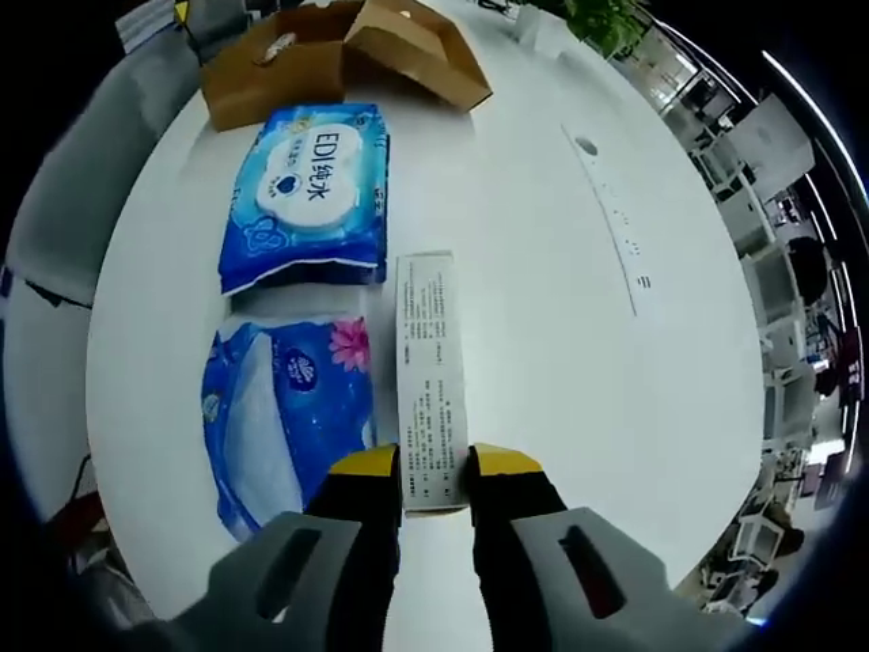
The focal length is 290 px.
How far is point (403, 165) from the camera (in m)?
0.228
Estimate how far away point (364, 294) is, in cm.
19.0
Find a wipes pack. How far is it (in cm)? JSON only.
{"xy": [310, 190], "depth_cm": 16.1}
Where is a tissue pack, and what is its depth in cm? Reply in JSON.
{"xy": [283, 420], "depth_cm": 11.0}
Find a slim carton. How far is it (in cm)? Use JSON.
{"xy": [431, 374], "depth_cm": 11.2}
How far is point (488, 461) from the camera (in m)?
0.092
